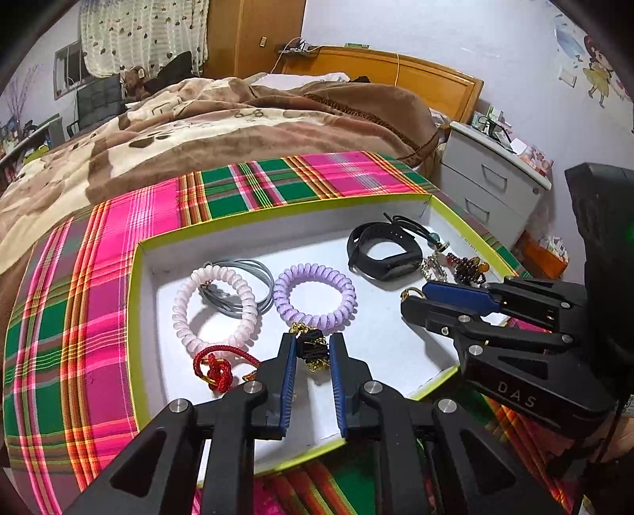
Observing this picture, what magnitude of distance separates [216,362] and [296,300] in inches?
2.70

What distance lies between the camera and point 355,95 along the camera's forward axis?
70.1cm

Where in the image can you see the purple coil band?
[314, 295]

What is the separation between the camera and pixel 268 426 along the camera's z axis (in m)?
0.065

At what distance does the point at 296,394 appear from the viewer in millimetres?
121

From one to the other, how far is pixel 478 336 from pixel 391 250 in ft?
0.406

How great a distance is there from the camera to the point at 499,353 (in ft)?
0.264

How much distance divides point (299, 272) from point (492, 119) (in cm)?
124.4

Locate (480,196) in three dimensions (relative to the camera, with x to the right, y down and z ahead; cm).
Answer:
(57.6, -28.1, 66.9)

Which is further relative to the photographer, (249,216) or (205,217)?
(205,217)

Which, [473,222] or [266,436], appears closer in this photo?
[266,436]

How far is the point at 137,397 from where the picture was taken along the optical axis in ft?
0.259

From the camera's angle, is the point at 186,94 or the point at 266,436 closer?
the point at 266,436

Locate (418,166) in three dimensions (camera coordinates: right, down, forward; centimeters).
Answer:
(32.0, -33.7, 64.3)

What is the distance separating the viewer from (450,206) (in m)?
0.296

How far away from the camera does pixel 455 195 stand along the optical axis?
29.25 inches

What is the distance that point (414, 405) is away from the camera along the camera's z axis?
0.238 feet

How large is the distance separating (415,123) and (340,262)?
2.440ft
